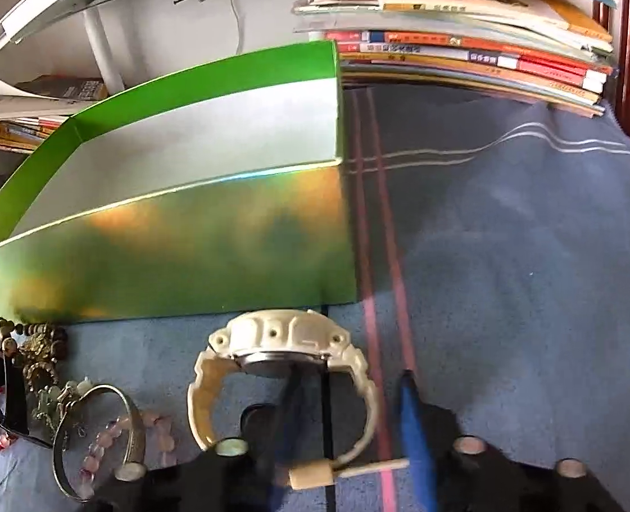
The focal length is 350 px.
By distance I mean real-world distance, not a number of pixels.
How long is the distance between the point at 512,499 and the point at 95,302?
19.2 centimetres

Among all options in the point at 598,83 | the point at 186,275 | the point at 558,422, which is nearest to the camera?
the point at 558,422

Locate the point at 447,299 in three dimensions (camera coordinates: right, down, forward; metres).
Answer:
(0.059, 0.019, 0.147)

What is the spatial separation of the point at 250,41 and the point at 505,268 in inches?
21.07

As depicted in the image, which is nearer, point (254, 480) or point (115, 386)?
point (254, 480)

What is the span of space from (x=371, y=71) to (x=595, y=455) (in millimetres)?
344

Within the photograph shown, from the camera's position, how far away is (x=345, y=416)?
121mm

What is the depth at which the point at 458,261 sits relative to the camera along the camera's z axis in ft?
0.52

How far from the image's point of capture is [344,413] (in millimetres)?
122

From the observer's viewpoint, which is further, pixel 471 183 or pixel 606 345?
pixel 471 183

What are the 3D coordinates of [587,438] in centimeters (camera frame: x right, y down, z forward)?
(10.6, 6.9, 9.0)

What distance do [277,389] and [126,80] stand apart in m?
0.64

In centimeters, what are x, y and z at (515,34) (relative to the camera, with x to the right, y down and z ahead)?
(17.1, -21.0, 22.8)

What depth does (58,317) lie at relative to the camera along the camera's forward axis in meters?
0.17

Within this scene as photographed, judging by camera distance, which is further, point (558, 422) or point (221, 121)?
point (221, 121)

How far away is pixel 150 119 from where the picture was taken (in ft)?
0.94

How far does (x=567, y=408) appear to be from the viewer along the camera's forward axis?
3.97 inches

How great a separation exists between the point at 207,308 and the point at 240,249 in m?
0.05

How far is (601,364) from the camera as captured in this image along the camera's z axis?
0.356ft

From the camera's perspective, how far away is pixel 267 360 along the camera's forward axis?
0.11 metres

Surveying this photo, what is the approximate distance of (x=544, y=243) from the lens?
15.9cm

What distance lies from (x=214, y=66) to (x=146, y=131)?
0.09 m

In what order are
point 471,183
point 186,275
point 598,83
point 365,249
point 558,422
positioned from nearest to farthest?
point 558,422 < point 186,275 < point 365,249 < point 471,183 < point 598,83
